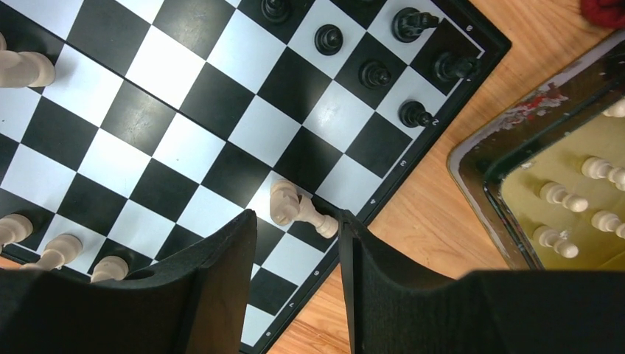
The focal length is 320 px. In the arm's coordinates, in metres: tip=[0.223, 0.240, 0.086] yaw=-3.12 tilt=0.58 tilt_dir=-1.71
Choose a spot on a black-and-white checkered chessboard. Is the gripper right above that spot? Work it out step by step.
Black-and-white checkered chessboard: pixel (198, 106)
Where the gripper would land: (294, 198)
Error right in the picture ≈ -0.052 m
Error up in the picture ≈ 0.048 m
Picture right, in the arm's axes = (cos(yaw), sin(yaw)) = (cos(-3.12), sin(-3.12)) = (-1.000, -0.022)
Picture up, in the arm's axes = (-sin(yaw), cos(yaw)) = (0.022, -1.000)
Move = error right × picture right + error up × picture up = -0.052 × (-1.000, -0.022) + 0.048 × (0.022, -1.000) = (0.053, -0.047) m
New position = tip + move = (0.223, 0.240) + (0.053, -0.047) = (0.276, 0.193) m
Distance to move = √(0.053² + (-0.047)²) = 0.071 m
Lined up (within 0.02 m)? 0.071 ≥ 0.02, so no
